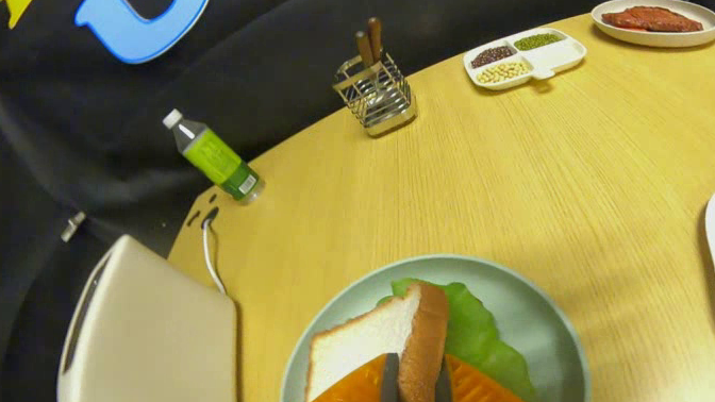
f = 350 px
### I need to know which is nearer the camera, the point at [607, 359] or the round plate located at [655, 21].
The point at [607, 359]

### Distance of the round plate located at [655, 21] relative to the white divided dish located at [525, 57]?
209mm

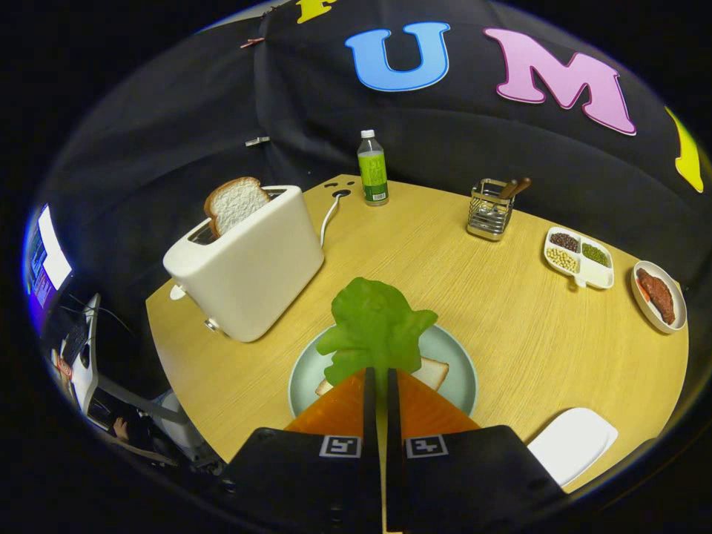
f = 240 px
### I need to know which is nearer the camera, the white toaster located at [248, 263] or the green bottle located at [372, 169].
The white toaster

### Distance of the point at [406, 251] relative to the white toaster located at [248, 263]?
264mm

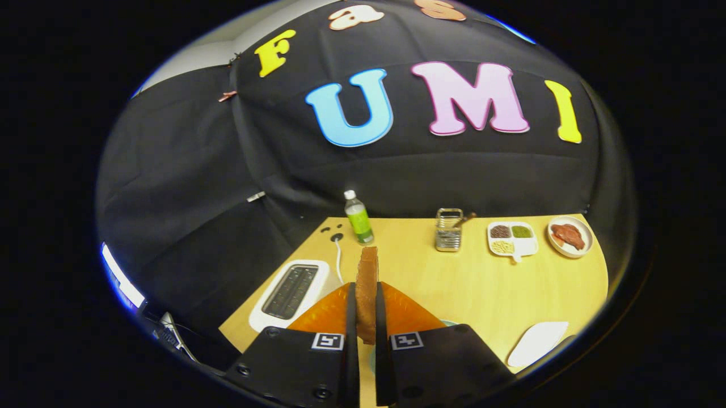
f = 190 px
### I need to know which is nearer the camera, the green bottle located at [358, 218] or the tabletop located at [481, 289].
The tabletop

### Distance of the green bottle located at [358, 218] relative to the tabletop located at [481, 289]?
407mm

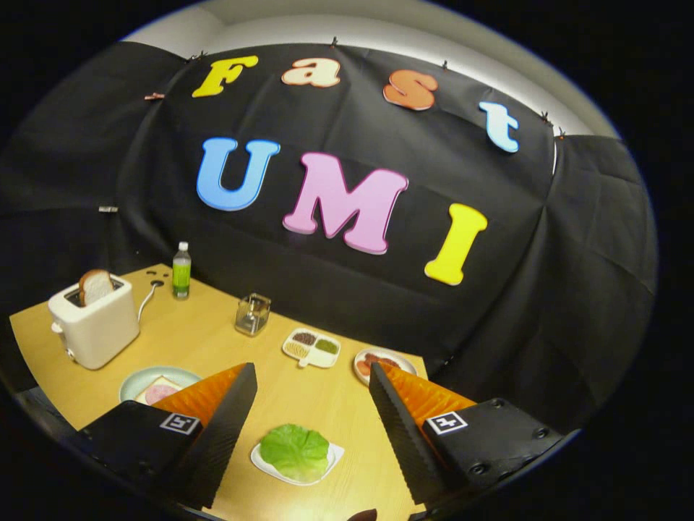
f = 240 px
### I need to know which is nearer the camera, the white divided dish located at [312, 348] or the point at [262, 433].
The point at [262, 433]

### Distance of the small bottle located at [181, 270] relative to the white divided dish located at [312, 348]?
483mm

